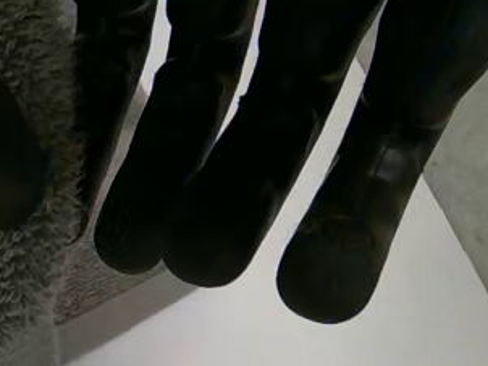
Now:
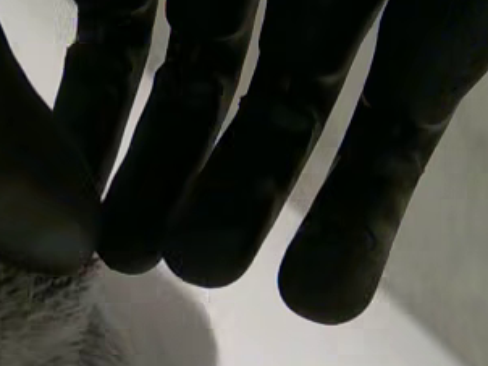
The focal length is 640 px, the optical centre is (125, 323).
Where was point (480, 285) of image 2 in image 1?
out of view
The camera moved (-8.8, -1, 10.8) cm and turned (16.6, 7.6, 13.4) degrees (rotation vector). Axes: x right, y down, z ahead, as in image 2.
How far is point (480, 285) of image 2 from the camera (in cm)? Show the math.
Match in image 1: out of view, so can't triangulate
Estimated depth ≈ 61.4 cm
